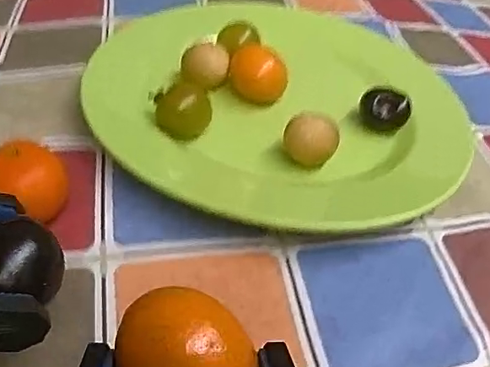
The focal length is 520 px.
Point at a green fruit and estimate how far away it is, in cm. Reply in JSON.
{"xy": [185, 105], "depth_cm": 25.0}
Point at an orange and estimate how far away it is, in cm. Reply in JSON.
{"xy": [185, 357], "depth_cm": 10.7}
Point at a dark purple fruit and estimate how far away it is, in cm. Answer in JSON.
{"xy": [11, 258], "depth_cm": 12.8}
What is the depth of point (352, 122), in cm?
28.3
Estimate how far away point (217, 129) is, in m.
0.272
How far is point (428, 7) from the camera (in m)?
0.447
